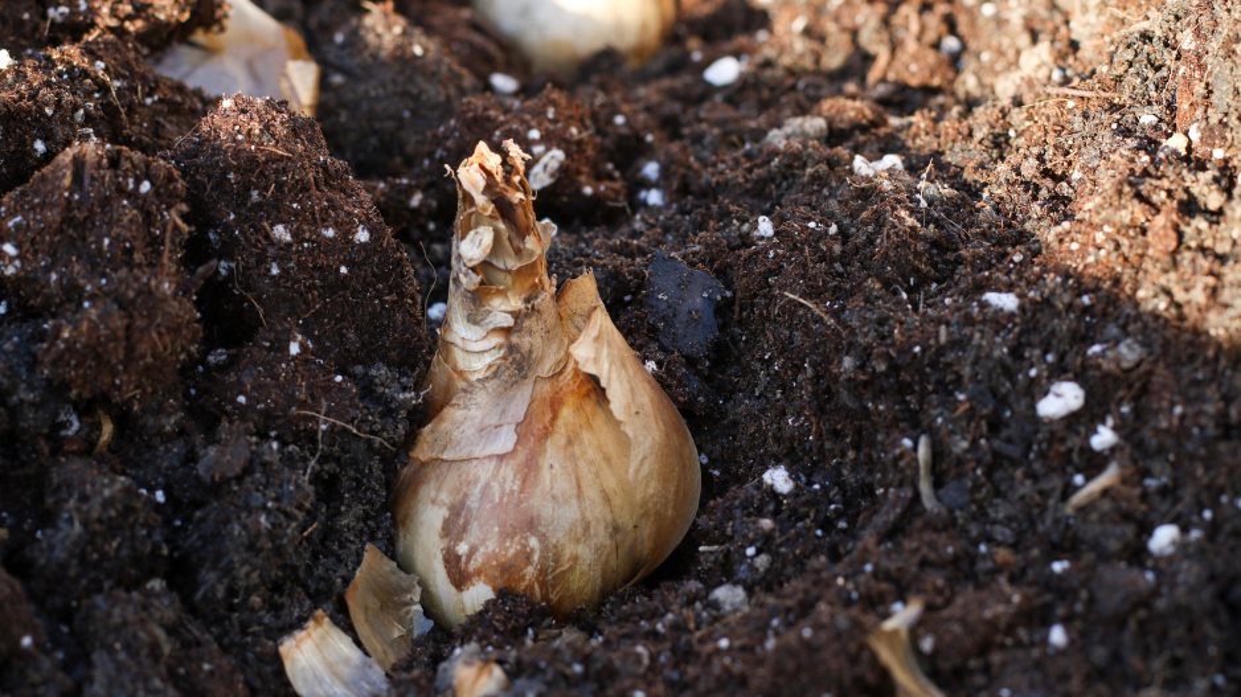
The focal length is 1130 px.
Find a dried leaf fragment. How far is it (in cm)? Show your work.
Location: (385, 609)
Edges: (372, 545), (396, 661)
Size in the image = √((396 - 372)² + (661 - 545)²) = 118 px
Real size ≈ 1.8 cm
Depth = focal length · real size / size in the image = 1130 · 1.8 / 118 = 17.2 cm
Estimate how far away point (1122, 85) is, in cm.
19.1
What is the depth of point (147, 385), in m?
0.163
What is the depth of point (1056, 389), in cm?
15.7
